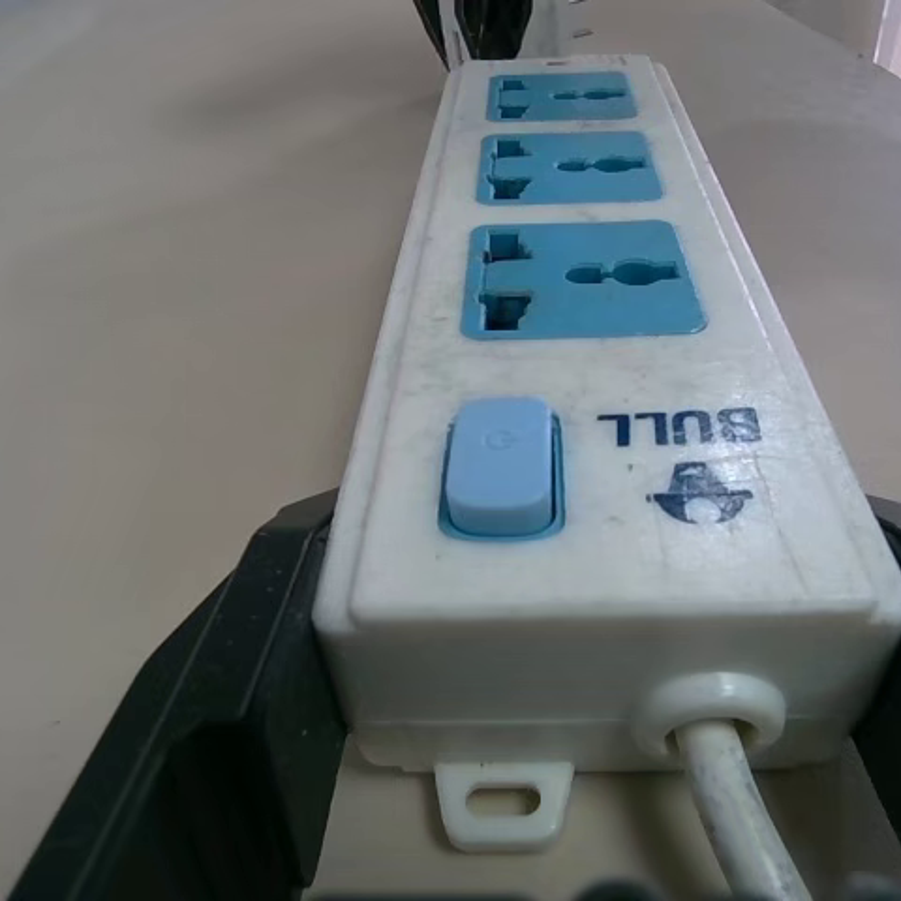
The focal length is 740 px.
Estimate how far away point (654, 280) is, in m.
0.110
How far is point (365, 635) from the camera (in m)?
0.067
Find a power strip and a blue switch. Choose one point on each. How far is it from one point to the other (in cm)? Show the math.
Power strip: pixel (609, 543), depth ≈ 7.1 cm
Blue switch: pixel (500, 477), depth ≈ 7.4 cm
Gap across the image ≈ 1.2 cm
Depth gap = 7.4 - 7.1 = 0.3 cm
Distance = sqrt(gap across the image^2 + depth gap^2) = sqrt(1.2^2 + 0.3^2) = 1.2 cm
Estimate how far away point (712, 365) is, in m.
0.090
